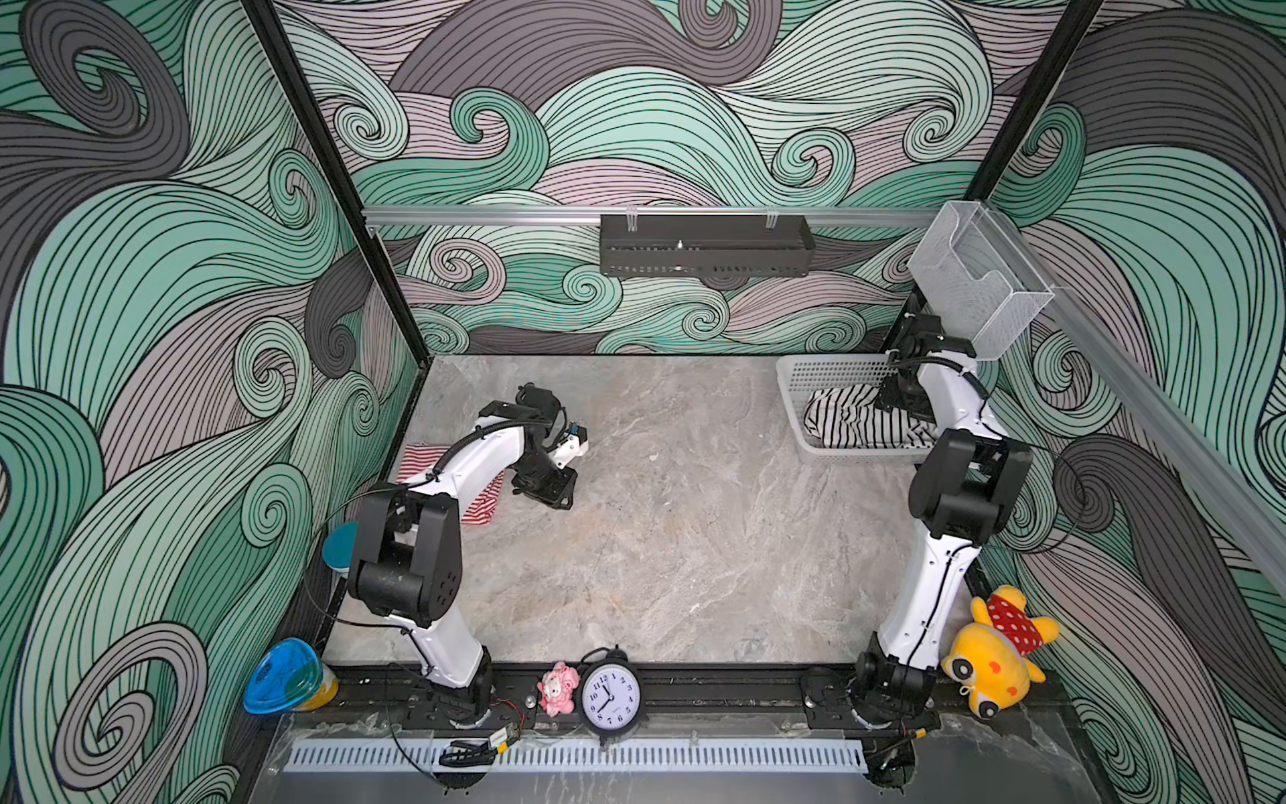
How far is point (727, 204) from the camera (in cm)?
97.1
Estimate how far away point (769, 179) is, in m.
0.930
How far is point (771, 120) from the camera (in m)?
0.846
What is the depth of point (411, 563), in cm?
46.9
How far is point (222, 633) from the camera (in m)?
0.669
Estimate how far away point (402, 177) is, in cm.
92.7
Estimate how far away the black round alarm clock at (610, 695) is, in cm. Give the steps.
Edges: (577, 695), (644, 695)
Actual size ≈ 10.1 cm
Size in the image = 644 - 577 = 67 px
Focal length ≈ 490 px
Depth = focal length · actual size / size in the image = 490 · 10.1 / 67 = 73.9 cm
